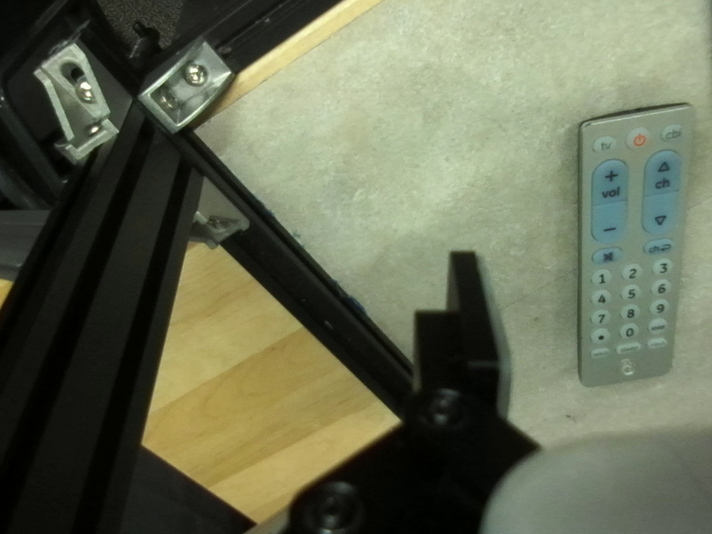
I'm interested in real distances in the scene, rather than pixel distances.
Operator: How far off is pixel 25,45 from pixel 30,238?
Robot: Straight line: 8.6 cm.
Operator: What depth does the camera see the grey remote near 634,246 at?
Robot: It's about 33.1 cm away.
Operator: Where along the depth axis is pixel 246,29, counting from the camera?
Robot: Roughly 28.9 cm from the viewpoint.
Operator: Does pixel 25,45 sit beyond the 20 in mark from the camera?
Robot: no
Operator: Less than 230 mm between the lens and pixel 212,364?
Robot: no
